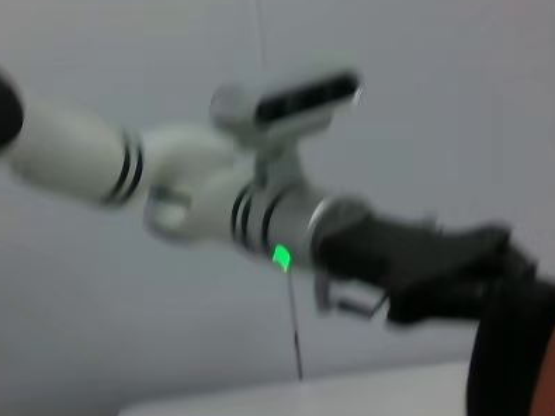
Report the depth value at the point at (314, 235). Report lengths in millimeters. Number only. 525
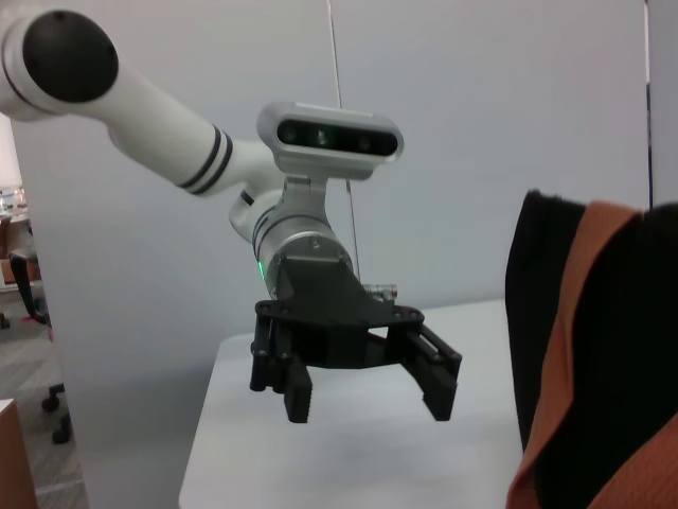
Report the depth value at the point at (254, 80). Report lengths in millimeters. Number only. 816
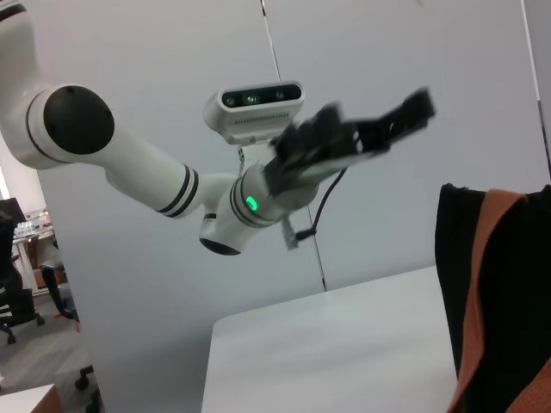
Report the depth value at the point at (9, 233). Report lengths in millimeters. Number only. 3332
